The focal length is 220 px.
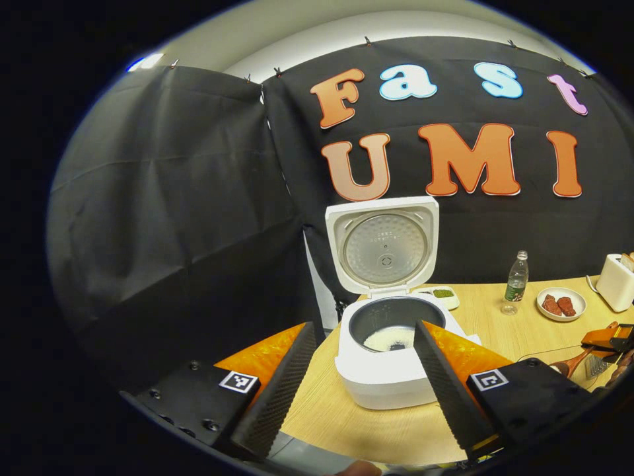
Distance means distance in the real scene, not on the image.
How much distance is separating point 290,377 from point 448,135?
81.1 centimetres

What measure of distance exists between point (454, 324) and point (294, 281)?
2.784 ft

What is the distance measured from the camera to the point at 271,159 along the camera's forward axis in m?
1.01

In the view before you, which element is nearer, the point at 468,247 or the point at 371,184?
the point at 468,247

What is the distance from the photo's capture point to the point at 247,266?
78.7cm

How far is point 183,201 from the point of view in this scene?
1.887ft

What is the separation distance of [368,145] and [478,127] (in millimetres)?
443

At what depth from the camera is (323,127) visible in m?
0.88

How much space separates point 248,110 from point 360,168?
737 mm

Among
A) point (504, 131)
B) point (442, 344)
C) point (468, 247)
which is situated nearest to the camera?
point (442, 344)

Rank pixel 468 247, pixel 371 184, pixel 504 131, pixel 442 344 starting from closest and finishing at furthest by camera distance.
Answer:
pixel 442 344 < pixel 504 131 < pixel 468 247 < pixel 371 184

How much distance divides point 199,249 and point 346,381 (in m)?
0.59

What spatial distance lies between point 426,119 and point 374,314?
75.9 cm

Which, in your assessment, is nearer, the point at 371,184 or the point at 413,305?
the point at 413,305

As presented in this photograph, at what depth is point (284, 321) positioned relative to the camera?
3.167 ft

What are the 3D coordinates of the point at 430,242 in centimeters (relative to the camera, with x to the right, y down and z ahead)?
(24.8, 1.0, 41.3)

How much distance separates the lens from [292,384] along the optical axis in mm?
89

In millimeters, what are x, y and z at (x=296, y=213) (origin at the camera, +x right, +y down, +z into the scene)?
(-110, -148, 1112)

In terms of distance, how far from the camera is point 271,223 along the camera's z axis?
3.069 ft

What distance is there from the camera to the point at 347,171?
0.88 metres

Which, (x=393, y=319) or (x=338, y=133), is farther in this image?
(x=338, y=133)

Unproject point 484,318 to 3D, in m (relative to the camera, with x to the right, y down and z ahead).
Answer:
(0.474, 0.276, 0.428)

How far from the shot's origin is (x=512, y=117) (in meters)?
0.36
